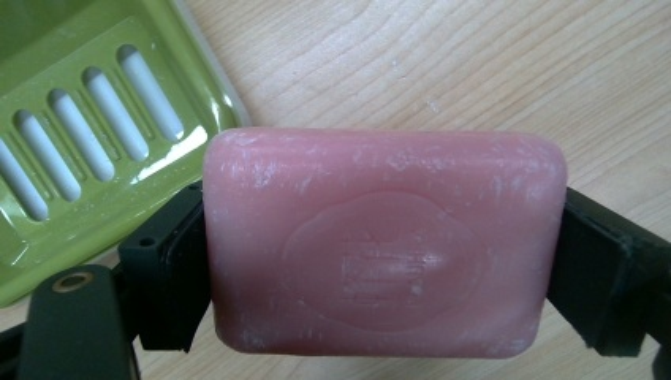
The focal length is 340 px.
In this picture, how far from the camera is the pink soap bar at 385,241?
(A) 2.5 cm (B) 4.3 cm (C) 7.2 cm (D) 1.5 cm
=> C
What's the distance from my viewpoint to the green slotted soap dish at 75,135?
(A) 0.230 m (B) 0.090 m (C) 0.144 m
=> C
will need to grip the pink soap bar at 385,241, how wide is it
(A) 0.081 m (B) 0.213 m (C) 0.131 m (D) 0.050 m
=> D
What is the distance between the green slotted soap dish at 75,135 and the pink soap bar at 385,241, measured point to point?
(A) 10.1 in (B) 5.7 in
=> B
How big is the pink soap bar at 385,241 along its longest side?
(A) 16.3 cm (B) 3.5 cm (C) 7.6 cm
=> C
